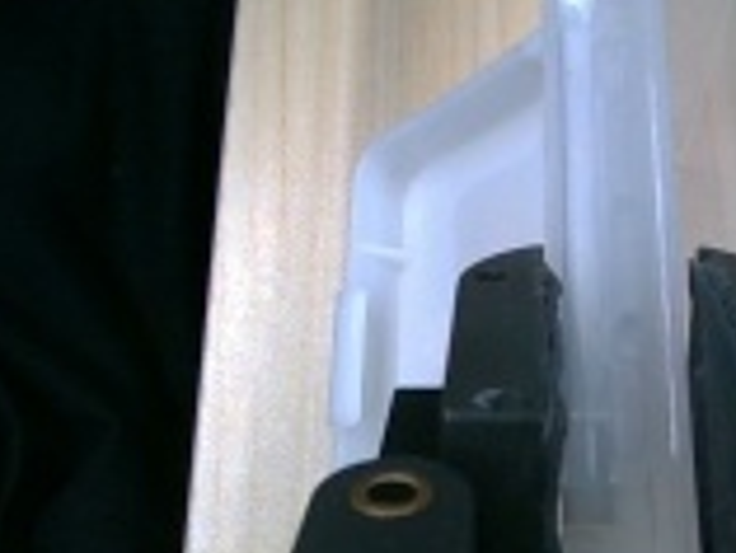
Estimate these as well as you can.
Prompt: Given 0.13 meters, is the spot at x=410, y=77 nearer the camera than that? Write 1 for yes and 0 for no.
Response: 0

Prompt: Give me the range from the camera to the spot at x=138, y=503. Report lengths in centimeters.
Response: 28.2 centimeters from the camera.

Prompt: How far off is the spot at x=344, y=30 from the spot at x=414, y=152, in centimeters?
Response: Roughly 7.0 centimeters in a straight line.

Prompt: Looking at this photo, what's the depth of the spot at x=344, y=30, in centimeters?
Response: Somewhere near 23.5 centimeters.

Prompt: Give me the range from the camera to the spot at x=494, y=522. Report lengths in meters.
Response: Roughly 0.075 meters from the viewpoint.

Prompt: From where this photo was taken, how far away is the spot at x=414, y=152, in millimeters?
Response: I'd say 176 millimeters.

